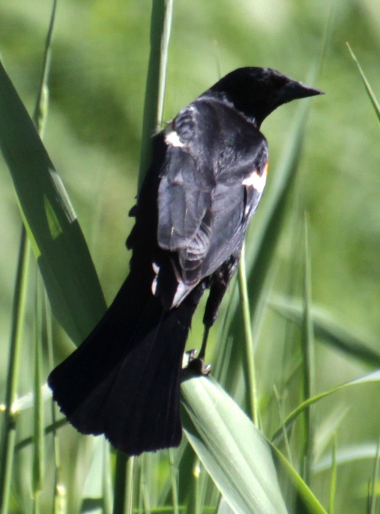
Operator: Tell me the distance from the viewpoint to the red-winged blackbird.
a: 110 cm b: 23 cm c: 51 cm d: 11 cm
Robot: c
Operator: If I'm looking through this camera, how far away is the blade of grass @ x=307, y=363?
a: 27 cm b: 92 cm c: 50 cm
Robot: c
